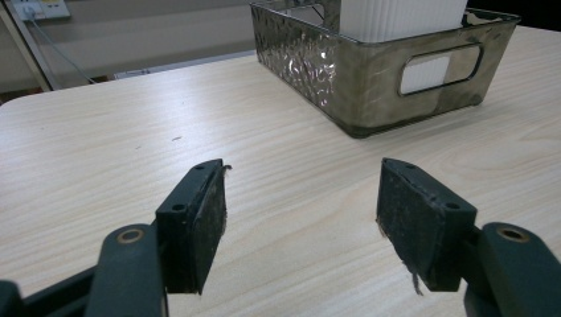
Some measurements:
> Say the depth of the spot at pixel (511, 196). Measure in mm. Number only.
198
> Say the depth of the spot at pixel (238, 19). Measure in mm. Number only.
1516
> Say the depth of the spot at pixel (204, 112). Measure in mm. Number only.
322
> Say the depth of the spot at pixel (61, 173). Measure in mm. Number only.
242
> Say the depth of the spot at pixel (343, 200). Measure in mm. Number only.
205
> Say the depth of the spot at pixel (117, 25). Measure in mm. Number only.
1346
